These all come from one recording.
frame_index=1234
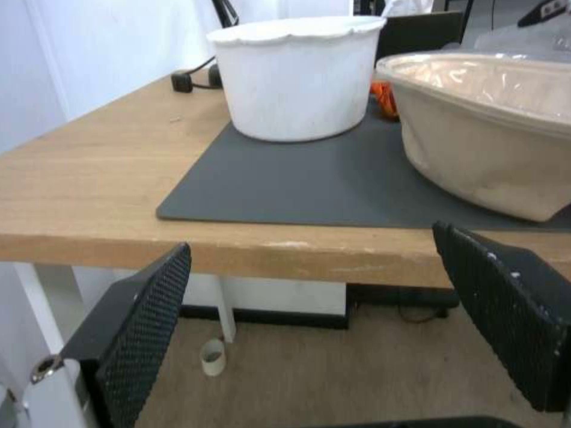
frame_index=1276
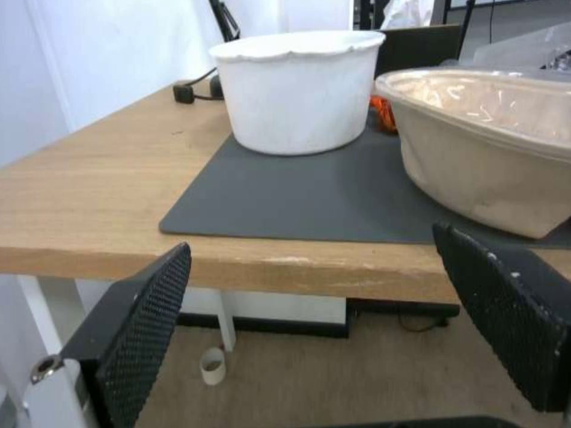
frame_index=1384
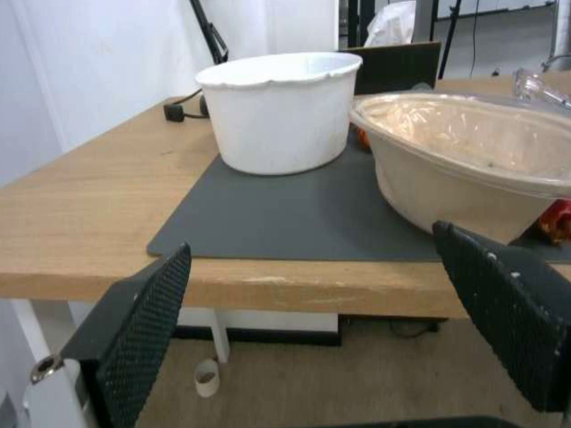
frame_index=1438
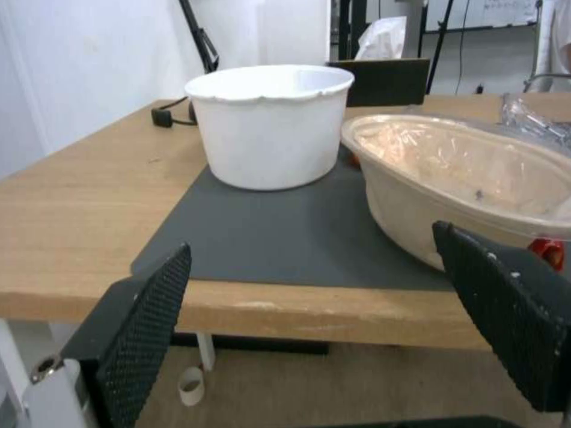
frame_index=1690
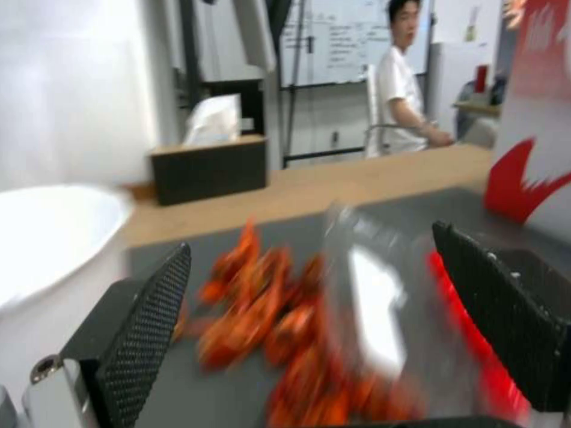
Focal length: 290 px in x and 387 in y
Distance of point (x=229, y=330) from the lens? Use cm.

24.2 cm.

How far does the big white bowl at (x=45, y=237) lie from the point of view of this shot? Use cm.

32.3 cm.

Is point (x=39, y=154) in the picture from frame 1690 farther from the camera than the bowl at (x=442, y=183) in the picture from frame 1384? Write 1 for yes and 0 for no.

1

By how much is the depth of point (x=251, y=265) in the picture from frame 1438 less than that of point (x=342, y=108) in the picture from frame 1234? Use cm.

7.6 cm.

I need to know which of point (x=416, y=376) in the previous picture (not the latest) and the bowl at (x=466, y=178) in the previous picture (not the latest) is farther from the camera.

Point (x=416, y=376) in the previous picture (not the latest).

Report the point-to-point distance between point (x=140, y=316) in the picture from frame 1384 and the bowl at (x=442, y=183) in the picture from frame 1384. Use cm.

18.9 cm.

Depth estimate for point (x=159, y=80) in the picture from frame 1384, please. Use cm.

83.7 cm.

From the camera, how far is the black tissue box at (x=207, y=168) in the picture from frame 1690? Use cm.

56.1 cm.

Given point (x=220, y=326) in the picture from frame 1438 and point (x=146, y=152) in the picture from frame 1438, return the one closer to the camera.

Point (x=220, y=326) in the picture from frame 1438.

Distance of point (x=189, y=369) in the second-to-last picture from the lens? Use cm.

104.3 cm.

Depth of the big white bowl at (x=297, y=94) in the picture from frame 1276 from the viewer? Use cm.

30.6 cm.

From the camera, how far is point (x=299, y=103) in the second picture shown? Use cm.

31.0 cm.

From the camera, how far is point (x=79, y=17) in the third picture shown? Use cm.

80.9 cm.

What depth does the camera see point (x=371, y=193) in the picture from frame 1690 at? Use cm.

56.2 cm.

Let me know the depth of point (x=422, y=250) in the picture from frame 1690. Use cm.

33.2 cm.

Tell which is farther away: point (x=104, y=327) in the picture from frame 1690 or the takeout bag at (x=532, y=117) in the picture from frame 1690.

The takeout bag at (x=532, y=117) in the picture from frame 1690.

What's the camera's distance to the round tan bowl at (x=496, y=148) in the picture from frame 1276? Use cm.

16.9 cm.

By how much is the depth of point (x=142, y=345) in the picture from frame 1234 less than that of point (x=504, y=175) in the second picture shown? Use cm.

9.2 cm.

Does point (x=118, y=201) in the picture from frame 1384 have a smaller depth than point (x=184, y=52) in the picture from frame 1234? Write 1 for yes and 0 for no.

1

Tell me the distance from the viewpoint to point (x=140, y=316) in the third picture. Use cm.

8.2 cm.

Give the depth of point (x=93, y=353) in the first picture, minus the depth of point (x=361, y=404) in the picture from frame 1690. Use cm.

-12.2 cm.

